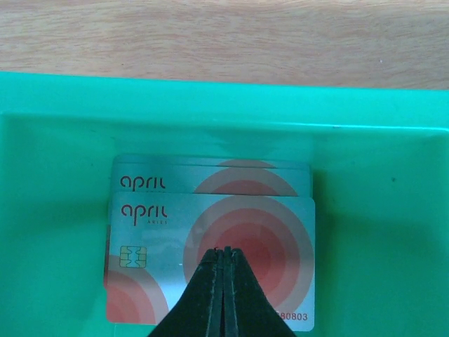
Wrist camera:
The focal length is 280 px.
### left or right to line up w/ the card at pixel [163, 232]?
left

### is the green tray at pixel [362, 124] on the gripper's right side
yes

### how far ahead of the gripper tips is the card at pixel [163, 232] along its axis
about 1.9 cm

